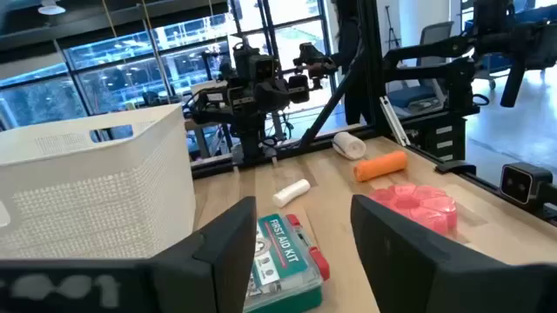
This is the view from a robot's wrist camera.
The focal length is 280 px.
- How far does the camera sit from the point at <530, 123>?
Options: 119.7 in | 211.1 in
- 119.7 in
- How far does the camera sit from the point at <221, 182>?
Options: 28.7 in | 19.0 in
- 28.7 in
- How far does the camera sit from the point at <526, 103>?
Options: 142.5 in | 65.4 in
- 142.5 in
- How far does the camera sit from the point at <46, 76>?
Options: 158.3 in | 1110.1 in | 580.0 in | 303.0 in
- 158.3 in
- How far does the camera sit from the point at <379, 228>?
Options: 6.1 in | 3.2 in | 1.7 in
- 3.2 in
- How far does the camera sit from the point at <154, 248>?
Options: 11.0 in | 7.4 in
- 11.0 in
